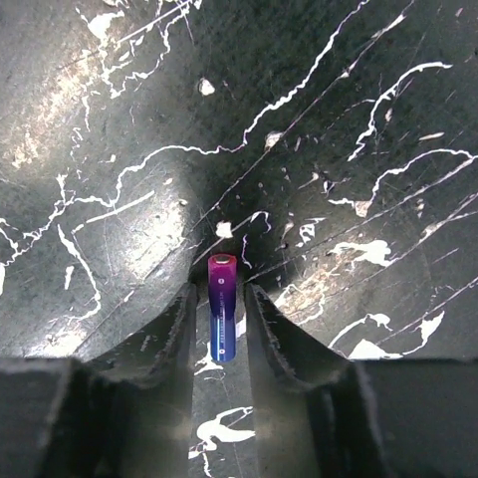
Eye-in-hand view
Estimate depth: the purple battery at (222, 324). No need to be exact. It's 15 centimetres away.
